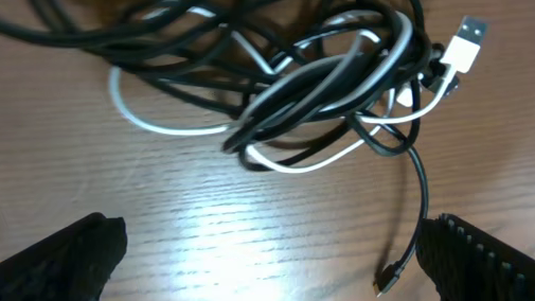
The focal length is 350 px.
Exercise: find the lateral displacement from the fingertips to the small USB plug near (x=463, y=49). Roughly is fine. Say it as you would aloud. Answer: Right by nine centimetres
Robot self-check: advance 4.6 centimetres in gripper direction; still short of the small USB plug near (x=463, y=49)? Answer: Yes
